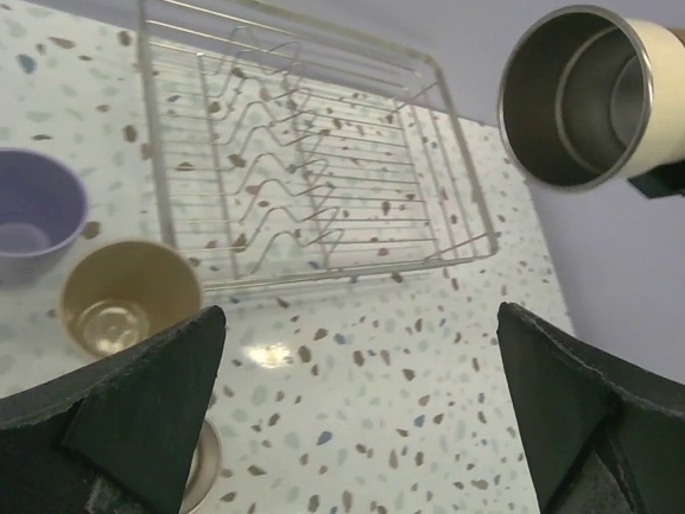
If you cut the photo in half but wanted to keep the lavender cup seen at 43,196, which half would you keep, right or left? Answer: left
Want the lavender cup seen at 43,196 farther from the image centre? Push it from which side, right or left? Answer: right
